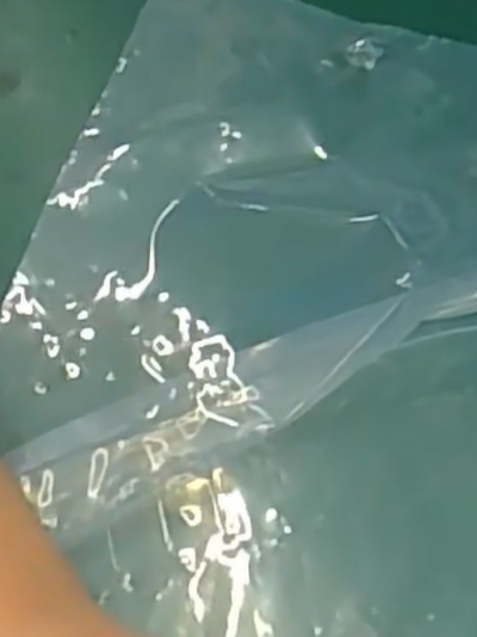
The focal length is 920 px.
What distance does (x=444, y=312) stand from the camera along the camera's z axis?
0.280 meters

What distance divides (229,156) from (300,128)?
1.11 inches

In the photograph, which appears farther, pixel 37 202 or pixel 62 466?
pixel 37 202

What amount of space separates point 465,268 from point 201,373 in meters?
0.088

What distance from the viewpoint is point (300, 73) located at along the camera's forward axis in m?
0.356

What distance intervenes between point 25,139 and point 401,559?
212mm

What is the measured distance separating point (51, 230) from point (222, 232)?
0.195 feet

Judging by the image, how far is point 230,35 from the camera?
37.5 centimetres

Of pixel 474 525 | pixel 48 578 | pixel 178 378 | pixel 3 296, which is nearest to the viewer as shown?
pixel 48 578

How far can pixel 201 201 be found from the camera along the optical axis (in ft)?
1.072

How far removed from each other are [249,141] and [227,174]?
0.018 metres

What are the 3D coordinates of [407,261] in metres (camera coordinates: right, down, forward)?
(0.053, -0.018, 0.285)

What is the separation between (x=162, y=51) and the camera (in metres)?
0.376

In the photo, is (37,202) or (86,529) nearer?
(86,529)

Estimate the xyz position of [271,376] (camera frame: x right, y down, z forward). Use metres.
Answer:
(0.010, 0.018, 0.279)

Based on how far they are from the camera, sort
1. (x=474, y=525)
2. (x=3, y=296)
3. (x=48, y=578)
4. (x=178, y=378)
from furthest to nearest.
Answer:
(x=3, y=296), (x=178, y=378), (x=474, y=525), (x=48, y=578)

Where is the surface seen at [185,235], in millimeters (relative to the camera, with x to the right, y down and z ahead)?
(-18, -29, 320)

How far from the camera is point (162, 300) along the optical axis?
0.304 m

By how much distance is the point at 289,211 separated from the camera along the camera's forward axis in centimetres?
31.2

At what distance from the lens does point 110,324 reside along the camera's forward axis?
0.302 meters

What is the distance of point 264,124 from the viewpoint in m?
0.344

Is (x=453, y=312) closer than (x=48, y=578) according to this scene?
No

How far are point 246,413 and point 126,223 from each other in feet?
0.293
